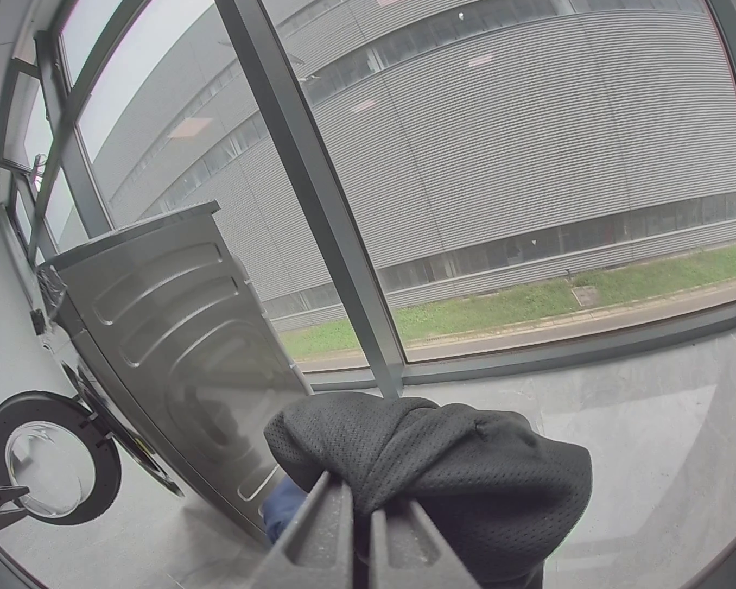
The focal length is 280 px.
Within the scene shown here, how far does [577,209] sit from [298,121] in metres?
0.846

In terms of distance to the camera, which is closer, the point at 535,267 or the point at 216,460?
the point at 216,460

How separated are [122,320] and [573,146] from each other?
1110 millimetres

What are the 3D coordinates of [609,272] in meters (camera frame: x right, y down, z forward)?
(0.774, -0.079, 0.742)

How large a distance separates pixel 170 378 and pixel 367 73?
0.913 metres

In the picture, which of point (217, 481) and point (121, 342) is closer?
point (121, 342)

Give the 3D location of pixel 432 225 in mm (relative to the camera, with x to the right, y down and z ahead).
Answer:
(199, -216, 855)

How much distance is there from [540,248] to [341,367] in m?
0.901

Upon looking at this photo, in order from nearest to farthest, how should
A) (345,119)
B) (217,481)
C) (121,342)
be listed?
(121,342) → (217,481) → (345,119)

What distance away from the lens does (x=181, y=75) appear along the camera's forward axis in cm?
81.6

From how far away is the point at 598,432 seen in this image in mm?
575

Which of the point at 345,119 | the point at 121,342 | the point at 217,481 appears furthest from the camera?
the point at 345,119

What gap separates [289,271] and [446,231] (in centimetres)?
59.6

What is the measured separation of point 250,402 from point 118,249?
0.411 m

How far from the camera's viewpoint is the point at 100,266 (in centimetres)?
34.4

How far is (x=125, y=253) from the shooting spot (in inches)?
15.26

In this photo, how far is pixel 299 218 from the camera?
94.8 cm

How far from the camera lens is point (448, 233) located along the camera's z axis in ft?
2.797

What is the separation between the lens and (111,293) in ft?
1.171

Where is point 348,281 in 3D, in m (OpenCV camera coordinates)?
(-0.060, -0.040, 0.856)

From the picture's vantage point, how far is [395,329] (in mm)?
1058

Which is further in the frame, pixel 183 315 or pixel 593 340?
pixel 593 340

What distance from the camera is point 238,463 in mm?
497
